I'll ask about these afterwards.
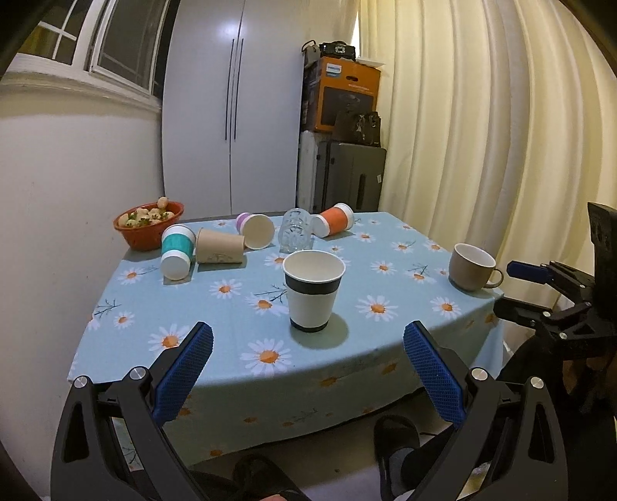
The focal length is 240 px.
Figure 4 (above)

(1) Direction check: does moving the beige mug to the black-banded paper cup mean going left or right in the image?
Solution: left
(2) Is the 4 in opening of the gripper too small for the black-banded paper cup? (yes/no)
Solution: no
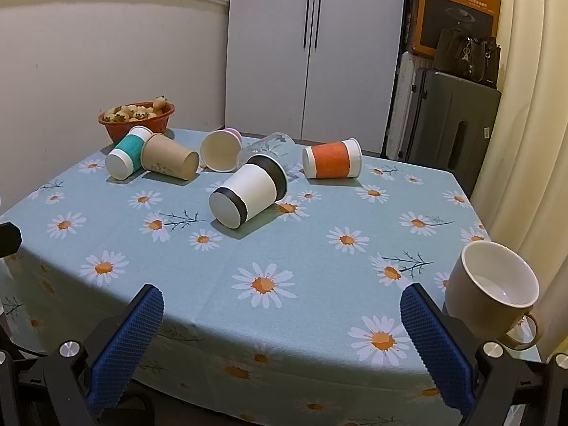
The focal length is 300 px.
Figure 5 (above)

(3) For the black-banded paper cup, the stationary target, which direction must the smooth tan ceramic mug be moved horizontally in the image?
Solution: left
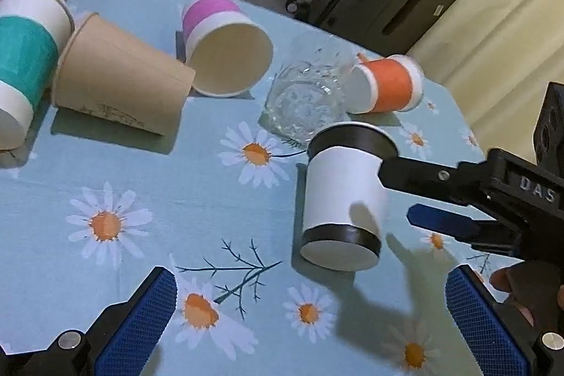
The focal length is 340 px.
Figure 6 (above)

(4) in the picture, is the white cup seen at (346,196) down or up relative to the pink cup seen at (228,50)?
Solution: down
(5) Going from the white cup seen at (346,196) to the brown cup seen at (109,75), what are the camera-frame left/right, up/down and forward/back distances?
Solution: 5.7 in to the left; 2.9 in up; 1.9 in back
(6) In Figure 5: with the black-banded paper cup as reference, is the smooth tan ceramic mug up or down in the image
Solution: down
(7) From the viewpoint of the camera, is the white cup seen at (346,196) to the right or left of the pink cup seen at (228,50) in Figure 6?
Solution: right
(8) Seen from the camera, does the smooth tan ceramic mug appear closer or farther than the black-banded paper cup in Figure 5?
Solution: closer
